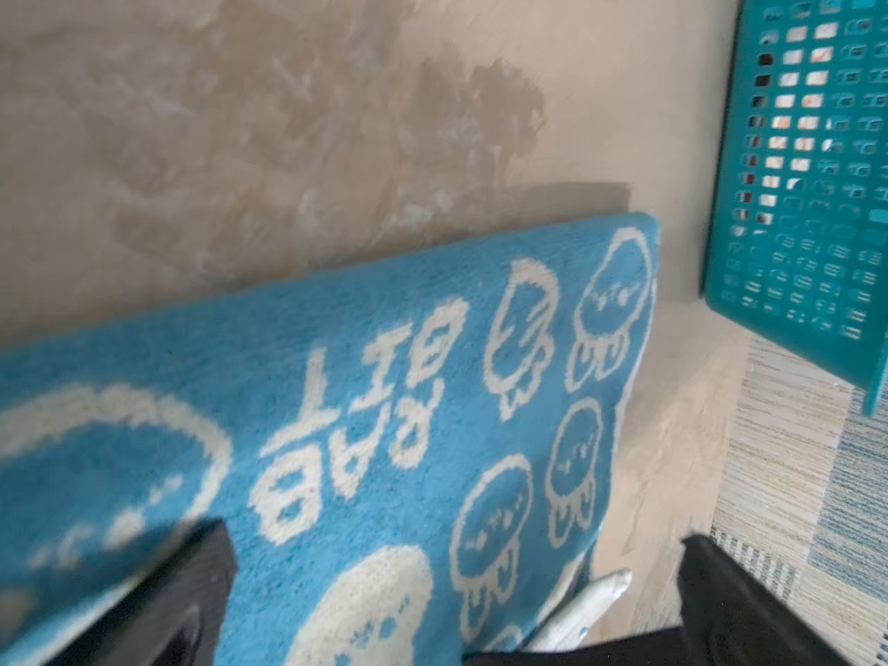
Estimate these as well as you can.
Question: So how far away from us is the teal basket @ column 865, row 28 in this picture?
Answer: 22.8 cm

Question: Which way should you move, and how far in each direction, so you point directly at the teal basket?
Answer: Right: 20.6 cm, up: 9.4 cm

